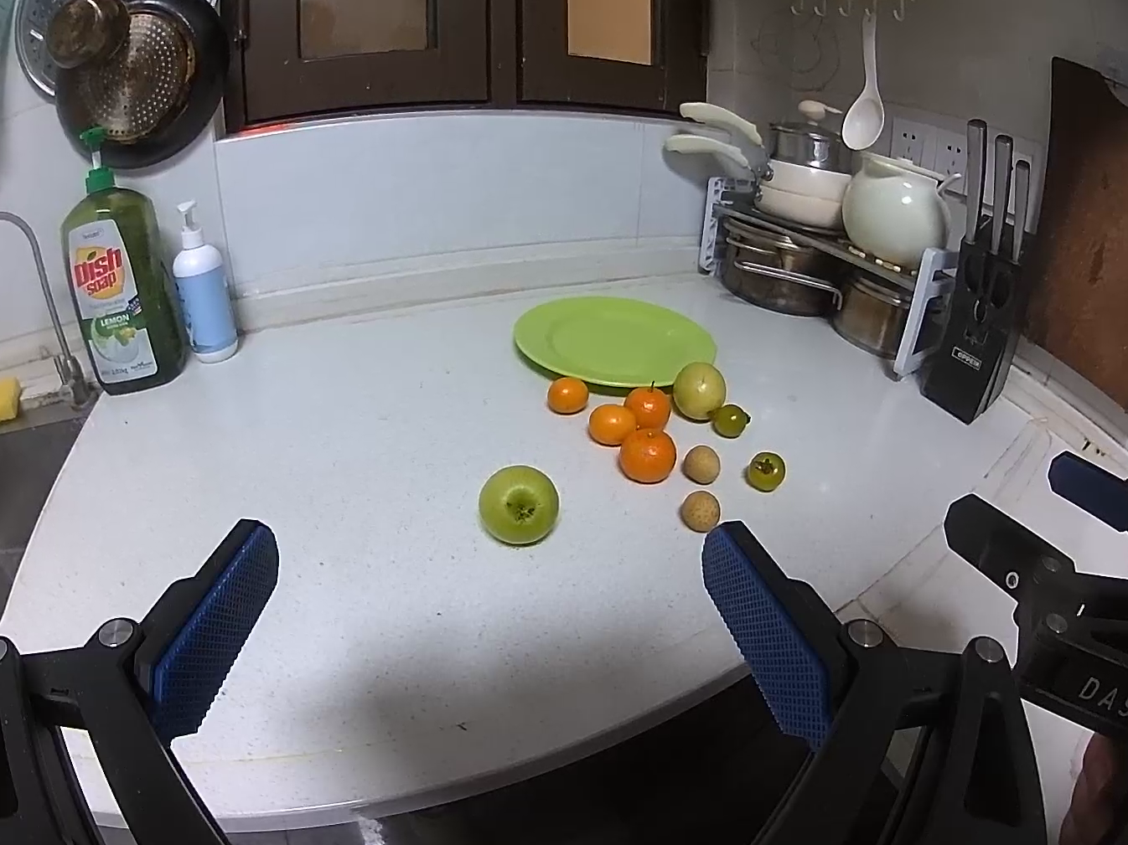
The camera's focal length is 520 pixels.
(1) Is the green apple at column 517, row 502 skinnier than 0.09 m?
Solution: Yes
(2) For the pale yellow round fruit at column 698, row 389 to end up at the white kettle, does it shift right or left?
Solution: Right
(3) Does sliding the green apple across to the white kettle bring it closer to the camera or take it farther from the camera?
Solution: Farther
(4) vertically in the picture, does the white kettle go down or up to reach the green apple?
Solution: Down
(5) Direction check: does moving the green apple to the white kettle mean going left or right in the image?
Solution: Right
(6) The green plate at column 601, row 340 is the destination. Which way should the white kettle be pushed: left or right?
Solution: Left
